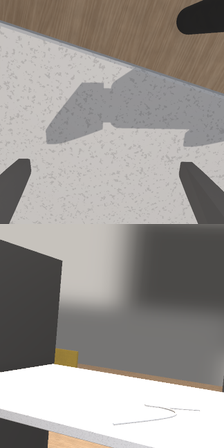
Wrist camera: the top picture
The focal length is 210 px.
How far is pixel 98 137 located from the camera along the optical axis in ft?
0.544

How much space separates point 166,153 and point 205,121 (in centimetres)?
3.8

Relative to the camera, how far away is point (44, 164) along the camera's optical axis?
17.3 centimetres

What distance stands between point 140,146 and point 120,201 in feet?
0.181

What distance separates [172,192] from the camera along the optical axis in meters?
0.183

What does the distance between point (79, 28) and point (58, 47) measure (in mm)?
654

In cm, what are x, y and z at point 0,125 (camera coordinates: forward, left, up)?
(16.1, 8.6, -1.1)

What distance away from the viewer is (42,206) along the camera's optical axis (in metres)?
0.186

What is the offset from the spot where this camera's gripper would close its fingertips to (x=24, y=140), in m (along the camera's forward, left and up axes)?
(0.023, 0.064, 0.014)

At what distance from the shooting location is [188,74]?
2.642ft

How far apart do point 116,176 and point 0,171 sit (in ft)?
0.316

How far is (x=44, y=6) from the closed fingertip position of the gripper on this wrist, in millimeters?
734

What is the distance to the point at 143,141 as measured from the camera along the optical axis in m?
0.168

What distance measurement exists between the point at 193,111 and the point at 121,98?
5.4 centimetres

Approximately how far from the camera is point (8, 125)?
6.34 inches

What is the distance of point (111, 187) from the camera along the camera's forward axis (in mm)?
181

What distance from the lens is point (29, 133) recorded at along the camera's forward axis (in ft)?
0.536

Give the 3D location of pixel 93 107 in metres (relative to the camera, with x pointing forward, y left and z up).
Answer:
(0.158, 0.014, 0.003)

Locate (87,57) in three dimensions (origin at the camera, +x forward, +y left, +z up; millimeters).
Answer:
(147, 17, 38)

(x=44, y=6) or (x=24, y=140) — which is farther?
(x=44, y=6)

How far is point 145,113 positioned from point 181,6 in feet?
2.310
